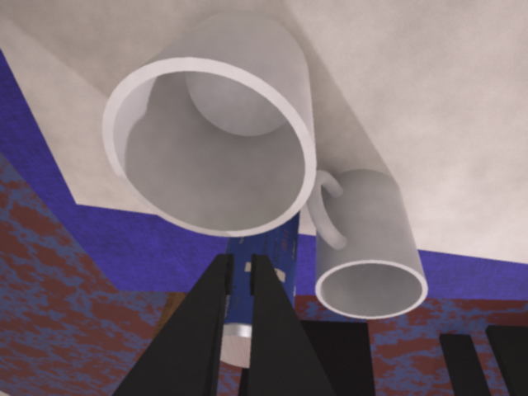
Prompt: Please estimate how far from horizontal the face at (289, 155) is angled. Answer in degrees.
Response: About 87 degrees

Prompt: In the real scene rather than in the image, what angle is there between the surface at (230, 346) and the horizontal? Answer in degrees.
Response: About 0 degrees

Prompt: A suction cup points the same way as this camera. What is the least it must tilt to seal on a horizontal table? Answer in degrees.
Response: About 43 degrees

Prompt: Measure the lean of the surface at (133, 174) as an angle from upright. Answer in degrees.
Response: About 3 degrees

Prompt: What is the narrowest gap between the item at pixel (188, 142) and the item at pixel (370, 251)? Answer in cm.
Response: About 2 cm

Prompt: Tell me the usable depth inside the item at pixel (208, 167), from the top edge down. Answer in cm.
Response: About 9 cm

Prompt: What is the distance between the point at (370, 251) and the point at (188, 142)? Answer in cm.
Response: About 13 cm

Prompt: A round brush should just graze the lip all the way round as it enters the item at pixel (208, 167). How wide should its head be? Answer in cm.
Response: About 9 cm

